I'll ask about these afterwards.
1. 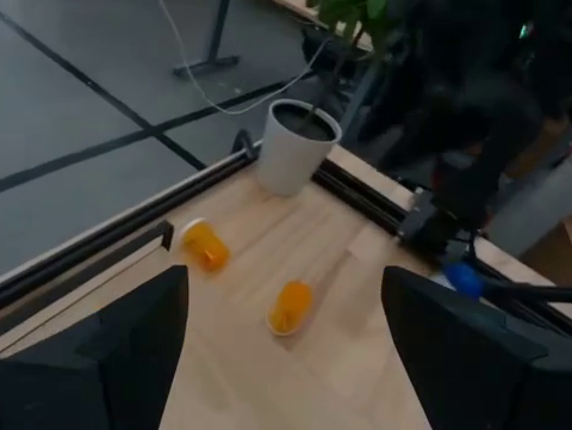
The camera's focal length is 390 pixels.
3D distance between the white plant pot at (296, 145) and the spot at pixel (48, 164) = 1.53 m
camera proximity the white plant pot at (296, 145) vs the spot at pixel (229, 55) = the white plant pot at (296, 145)
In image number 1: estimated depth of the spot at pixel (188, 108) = 2.49 m
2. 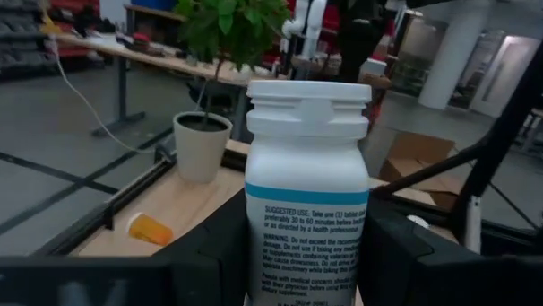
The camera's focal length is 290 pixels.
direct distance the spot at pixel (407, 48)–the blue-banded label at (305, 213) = 5.50 m
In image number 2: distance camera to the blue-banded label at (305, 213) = 0.08 m
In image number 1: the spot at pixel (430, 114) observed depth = 0.29 m
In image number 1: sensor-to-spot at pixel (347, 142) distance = 2.80 m
